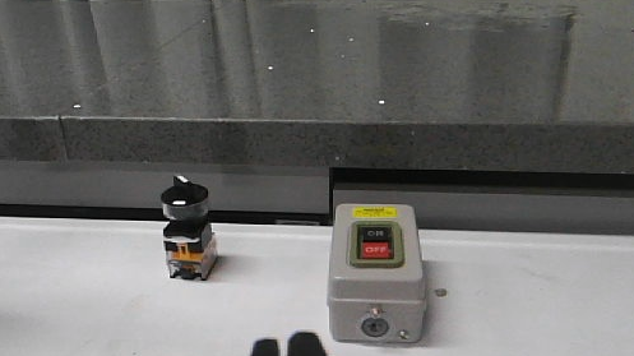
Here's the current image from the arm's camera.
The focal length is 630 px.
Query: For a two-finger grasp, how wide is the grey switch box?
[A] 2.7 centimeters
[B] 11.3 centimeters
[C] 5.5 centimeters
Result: [C] 5.5 centimeters
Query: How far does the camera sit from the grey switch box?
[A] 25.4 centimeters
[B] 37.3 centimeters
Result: [B] 37.3 centimeters
